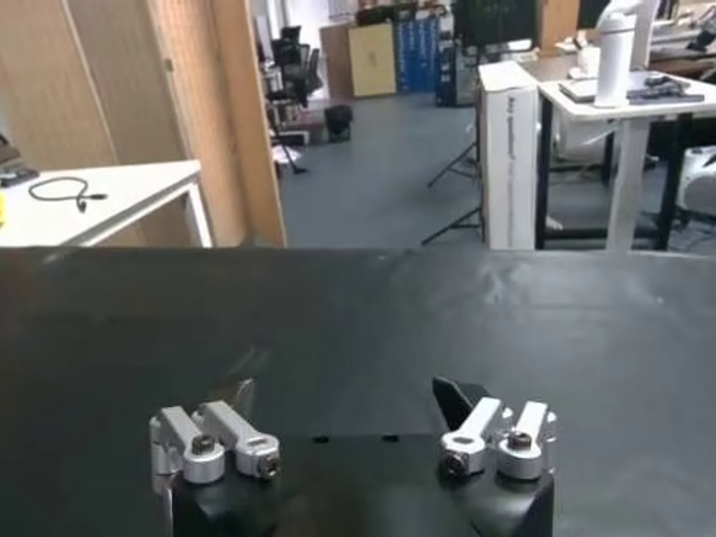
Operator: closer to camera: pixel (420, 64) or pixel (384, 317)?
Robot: Pixel (384, 317).
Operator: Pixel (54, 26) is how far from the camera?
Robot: Approximately 2.00 metres.
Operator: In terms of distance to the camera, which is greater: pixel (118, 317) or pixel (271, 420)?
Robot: Pixel (118, 317).
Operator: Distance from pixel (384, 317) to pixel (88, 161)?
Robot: Approximately 2.32 metres.
